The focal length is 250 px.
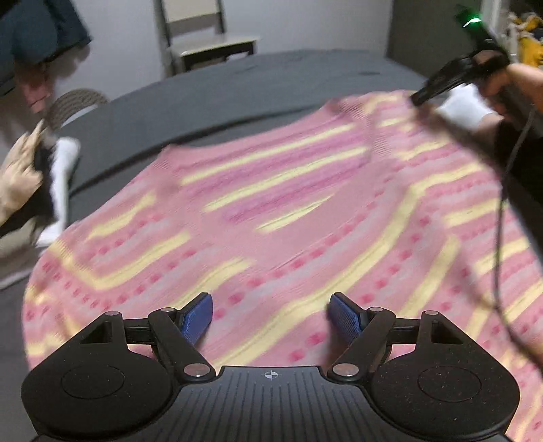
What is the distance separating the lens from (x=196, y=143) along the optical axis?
26.5cm

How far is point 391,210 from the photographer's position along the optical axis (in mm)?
186

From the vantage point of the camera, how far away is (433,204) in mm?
178

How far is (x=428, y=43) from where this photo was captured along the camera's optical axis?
1467 millimetres

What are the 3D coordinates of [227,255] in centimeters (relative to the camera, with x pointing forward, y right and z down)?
(17.2, -3.0, 1.7)

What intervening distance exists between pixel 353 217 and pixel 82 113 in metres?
1.446

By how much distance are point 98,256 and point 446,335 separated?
8.87 inches

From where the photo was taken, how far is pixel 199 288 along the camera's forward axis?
158mm

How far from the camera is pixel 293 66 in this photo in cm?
42.9

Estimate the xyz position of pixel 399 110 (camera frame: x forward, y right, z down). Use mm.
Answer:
(277, 171, -160)

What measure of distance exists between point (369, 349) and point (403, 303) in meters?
0.093

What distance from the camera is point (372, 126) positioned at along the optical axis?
0.243 m

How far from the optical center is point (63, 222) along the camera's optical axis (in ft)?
0.622

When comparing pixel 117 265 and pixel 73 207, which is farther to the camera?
pixel 73 207

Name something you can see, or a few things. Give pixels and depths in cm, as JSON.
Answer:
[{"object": "pink knitted sweater", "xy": [278, 211], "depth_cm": 19.7}]

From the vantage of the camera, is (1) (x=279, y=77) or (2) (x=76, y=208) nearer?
(2) (x=76, y=208)

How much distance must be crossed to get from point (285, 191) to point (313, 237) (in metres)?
0.052

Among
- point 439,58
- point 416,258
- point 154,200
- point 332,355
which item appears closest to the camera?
point 332,355
